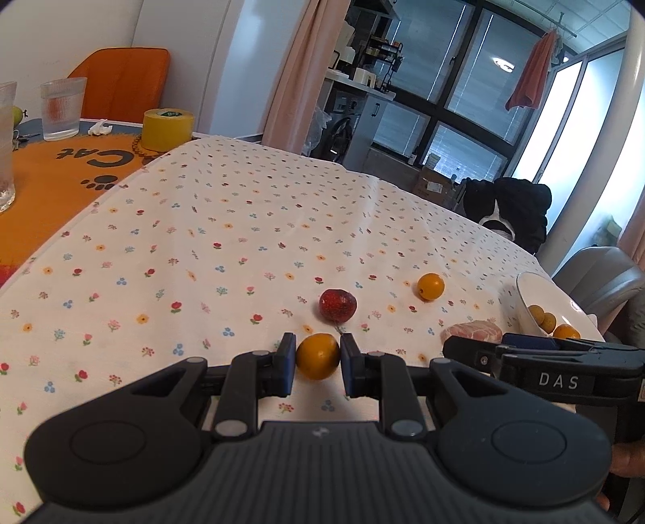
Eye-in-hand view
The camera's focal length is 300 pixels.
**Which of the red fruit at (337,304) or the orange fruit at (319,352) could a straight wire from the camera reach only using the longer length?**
The red fruit

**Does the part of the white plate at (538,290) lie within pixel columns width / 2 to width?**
Yes

